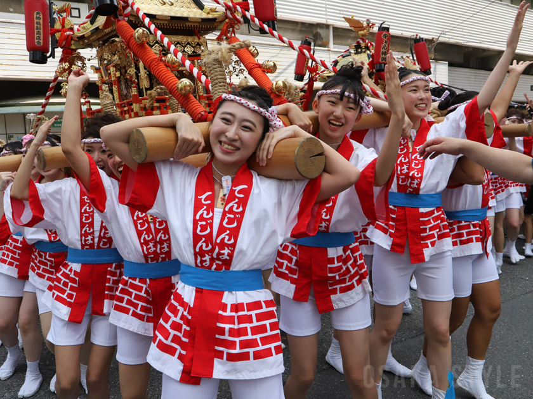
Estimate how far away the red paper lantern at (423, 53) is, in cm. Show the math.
Edge pixels: (418, 36), (426, 75)
Actual size ≈ 39.4 cm
Size in pixels = sqrt((426 - 418)^2 + (75 - 36)^2) = 40 px
Focal length ≈ 420 px
Distance = focal length * actual size / size in pixels = 420 * 39.4 / 40 = 413.7 cm
